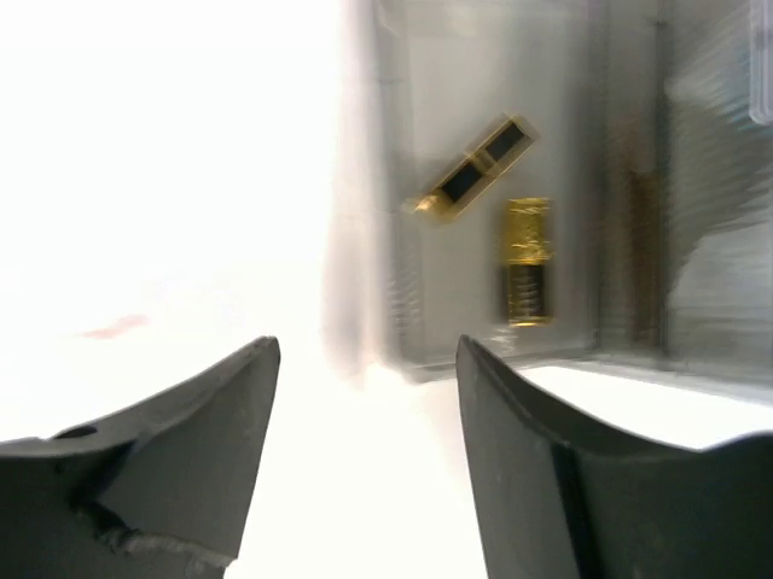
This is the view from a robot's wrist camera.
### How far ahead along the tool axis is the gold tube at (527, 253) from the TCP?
Estimated 14.0 cm.

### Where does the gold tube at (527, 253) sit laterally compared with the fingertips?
9.9 cm right.

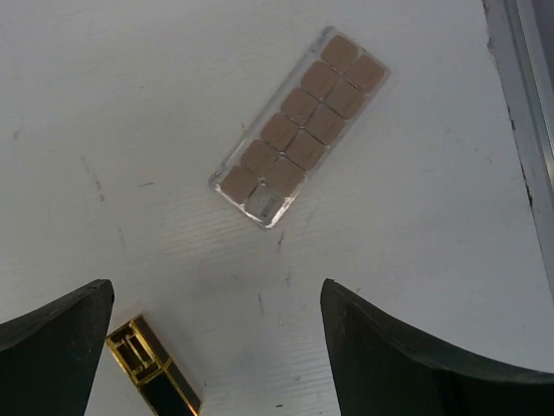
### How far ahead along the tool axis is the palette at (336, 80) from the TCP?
Estimated 16.0 cm.

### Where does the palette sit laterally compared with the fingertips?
7.2 cm right.

